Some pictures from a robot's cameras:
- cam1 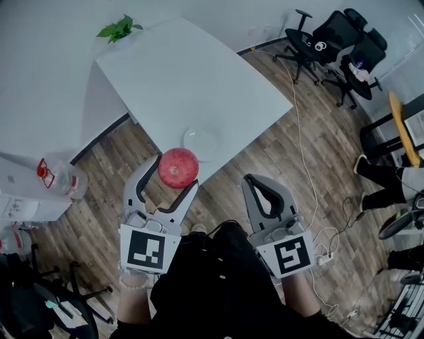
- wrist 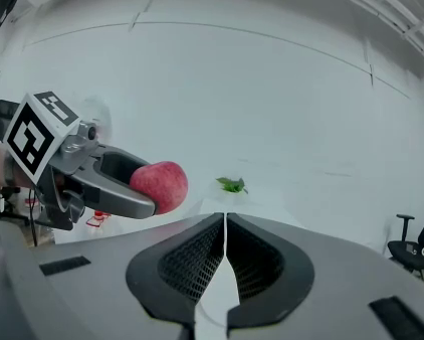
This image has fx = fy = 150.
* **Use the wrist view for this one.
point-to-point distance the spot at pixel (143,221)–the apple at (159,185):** 1.181 m.
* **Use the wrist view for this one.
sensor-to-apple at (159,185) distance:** 0.187 m.
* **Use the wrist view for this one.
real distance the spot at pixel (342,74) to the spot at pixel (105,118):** 2.093 m.
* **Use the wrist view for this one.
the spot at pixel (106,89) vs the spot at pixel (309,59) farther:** The spot at pixel (106,89).
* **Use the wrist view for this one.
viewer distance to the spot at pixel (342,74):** 0.866 m.
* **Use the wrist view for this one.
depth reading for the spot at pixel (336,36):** 0.805 m.
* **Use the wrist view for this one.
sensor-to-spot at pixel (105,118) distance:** 1.092 m.
